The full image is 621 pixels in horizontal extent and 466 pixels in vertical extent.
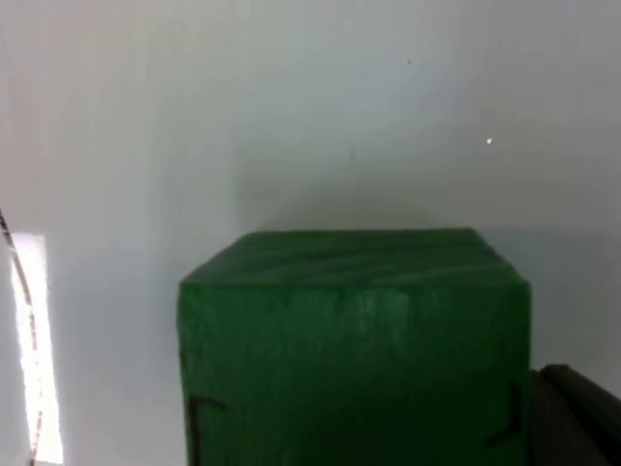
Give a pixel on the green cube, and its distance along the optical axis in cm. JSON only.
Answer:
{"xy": [354, 350], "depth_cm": 8.6}

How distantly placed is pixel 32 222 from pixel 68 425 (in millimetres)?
53

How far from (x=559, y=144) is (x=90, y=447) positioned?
0.439ft

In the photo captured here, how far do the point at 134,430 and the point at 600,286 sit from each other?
11.6cm

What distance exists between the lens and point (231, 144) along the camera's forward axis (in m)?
0.14

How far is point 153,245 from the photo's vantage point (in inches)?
5.59

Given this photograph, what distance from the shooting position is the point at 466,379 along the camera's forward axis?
0.08m

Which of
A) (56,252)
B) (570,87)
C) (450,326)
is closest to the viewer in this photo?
(450,326)

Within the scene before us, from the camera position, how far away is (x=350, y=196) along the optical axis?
5.26 inches

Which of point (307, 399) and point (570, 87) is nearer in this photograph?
point (307, 399)

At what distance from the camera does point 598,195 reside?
0.13 metres

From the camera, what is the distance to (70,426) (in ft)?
0.50

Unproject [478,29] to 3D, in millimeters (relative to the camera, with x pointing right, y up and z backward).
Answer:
(35, 46, -124)

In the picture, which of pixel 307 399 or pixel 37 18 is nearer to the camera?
pixel 307 399

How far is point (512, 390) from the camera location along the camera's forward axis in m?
0.08

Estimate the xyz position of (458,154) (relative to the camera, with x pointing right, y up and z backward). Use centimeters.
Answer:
(3.2, 2.1, -12.9)

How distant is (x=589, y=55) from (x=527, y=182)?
0.091ft

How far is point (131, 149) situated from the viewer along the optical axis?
139 millimetres
